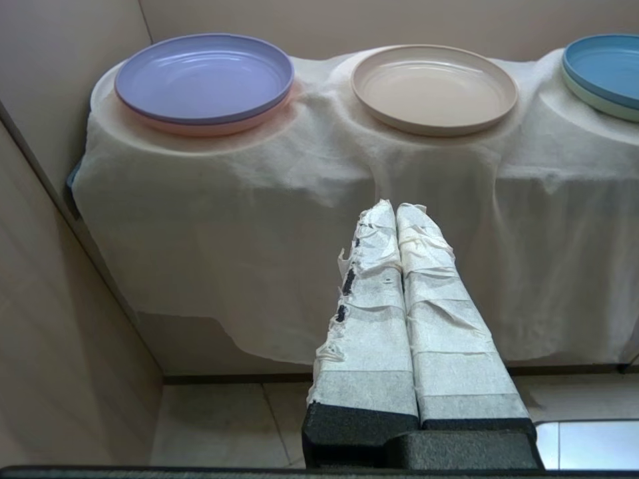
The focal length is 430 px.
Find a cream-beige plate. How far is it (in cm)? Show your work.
Pixel: (433, 88)
Edge pixels: (354, 90), (517, 90)
Span in the image = 517 − 354 = 163 px
Actual span ≈ 19.2 cm
Distance from the camera = focal length × actual span / span in the image = 430 × 19.2 / 163 = 50.7 cm
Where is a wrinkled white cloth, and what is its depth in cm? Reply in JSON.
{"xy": [575, 197], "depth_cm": 48.3}
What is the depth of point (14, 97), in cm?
38.3
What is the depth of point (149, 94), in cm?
48.2
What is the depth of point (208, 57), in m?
0.553
